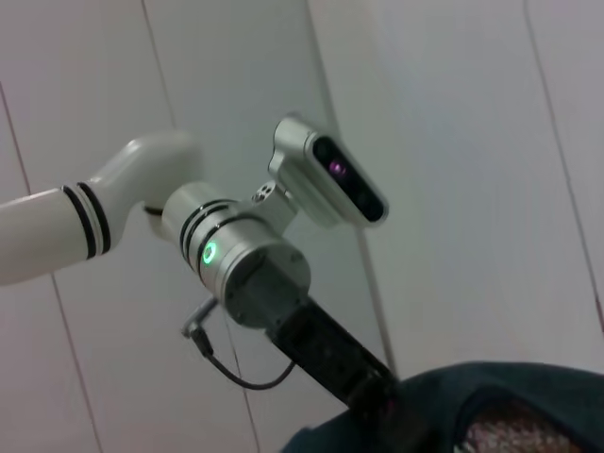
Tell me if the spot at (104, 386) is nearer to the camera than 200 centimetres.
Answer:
Yes.
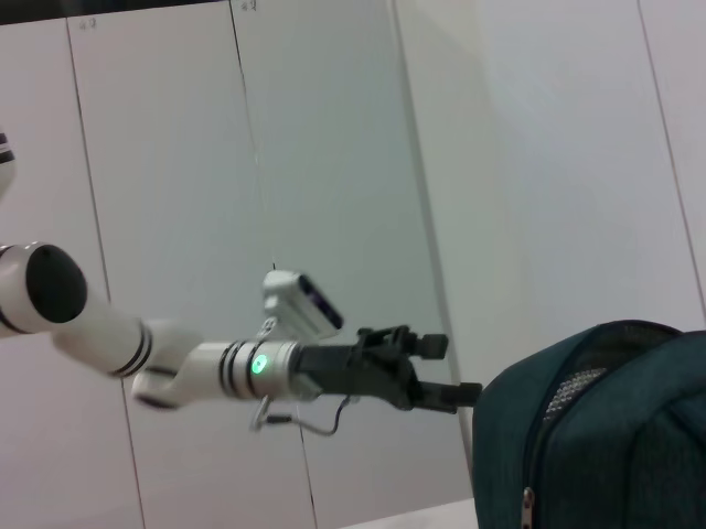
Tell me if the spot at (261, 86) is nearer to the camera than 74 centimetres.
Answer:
No.
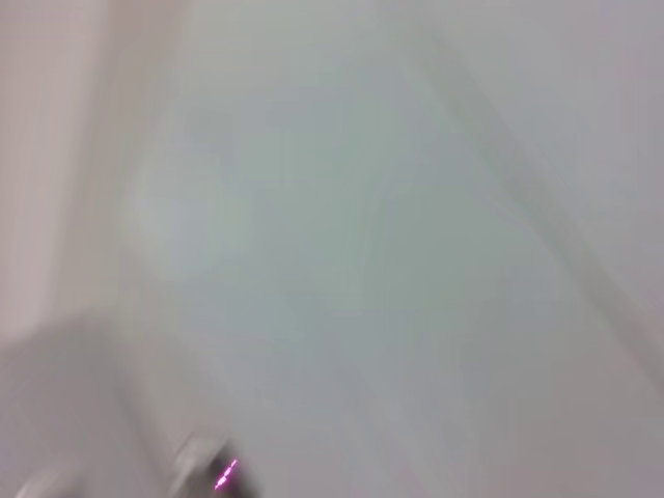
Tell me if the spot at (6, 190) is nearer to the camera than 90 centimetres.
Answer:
No.
